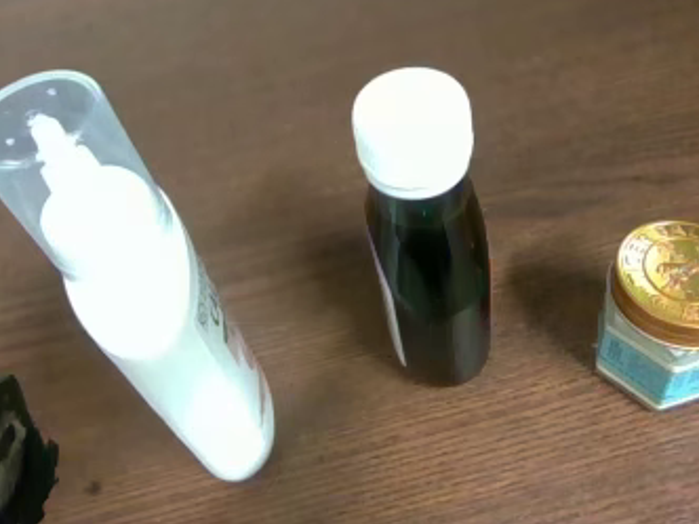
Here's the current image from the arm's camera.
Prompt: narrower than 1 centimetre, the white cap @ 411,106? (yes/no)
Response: No

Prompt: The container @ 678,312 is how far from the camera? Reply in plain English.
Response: Judging by eye, the container @ 678,312 is 18.8 centimetres from the camera.

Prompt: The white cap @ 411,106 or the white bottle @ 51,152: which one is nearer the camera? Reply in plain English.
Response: From the camera's viewpoint, the closer of the white cap @ 411,106 and the white bottle @ 51,152 is the white bottle.

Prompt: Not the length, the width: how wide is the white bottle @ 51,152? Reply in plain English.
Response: The width across the white bottle @ 51,152 works out to 3.0 centimetres.

